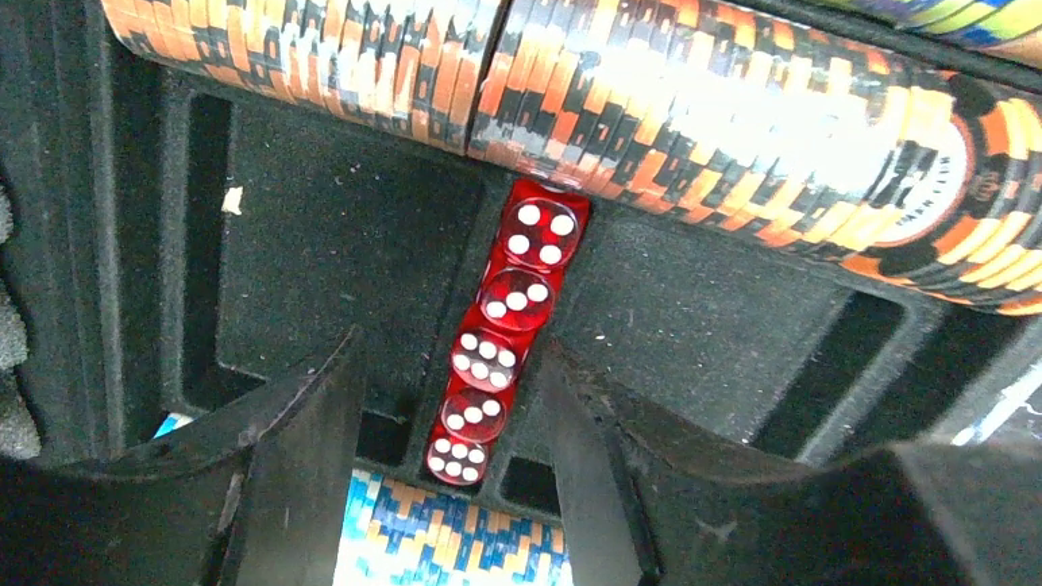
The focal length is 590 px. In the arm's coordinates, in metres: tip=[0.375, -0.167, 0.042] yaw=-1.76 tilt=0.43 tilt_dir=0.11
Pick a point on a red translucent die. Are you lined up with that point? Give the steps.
Red translucent die: at (455, 457)
Spot straight below the gripper: (449, 343)
Offset right in the picture ≈ 0.002 m
Offset up in the picture ≈ -0.037 m
Picture right, in the arm's axes = (cos(yaw), sin(yaw)) = (cos(-1.76), sin(-1.76)) = (-0.188, -0.982)
Picture up, in the arm's axes = (-sin(yaw), cos(yaw)) = (0.982, -0.188)
Move = offset right · picture right + offset up · picture up = 0.002 · (-0.188, -0.982) + (-0.037) · (0.982, -0.188) = (-0.037, 0.005) m
Goal = tip + move = (0.375, -0.167) + (-0.037, 0.005) = (0.338, -0.162) m
Length of the move = √((-0.037)² + 0.005²) = 0.037 m
Lined up (within 0.02 m)? 0.037 ≥ 0.02, so no
